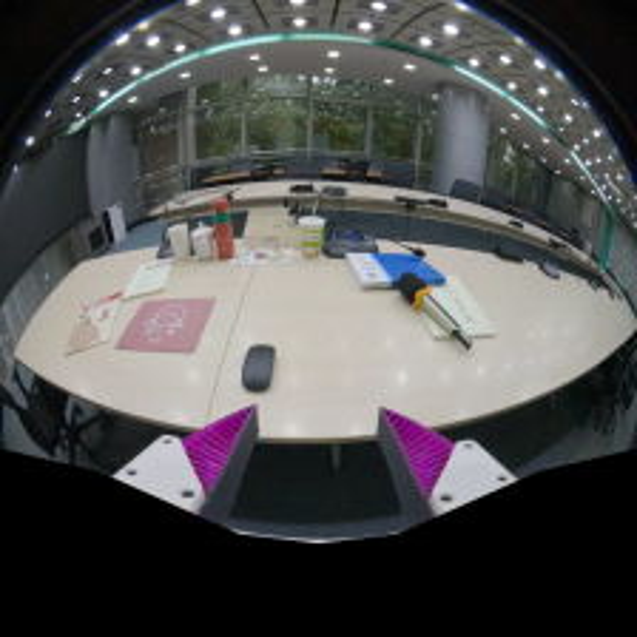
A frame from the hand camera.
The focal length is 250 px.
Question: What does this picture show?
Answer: It shows a fisheye view of a conference room, with an open gripper facing a light-coloured table that holds a computer mouse, papers, a microphone, cups and other items.

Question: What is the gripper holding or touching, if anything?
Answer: Nothing; it's open and empty.

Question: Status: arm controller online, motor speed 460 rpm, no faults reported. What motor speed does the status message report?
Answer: The reported motor speed is 460 rpm.

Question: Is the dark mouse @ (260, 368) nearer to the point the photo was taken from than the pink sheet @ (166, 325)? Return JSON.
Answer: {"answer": true}

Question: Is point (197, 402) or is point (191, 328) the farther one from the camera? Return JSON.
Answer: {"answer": "point (191, 328)"}

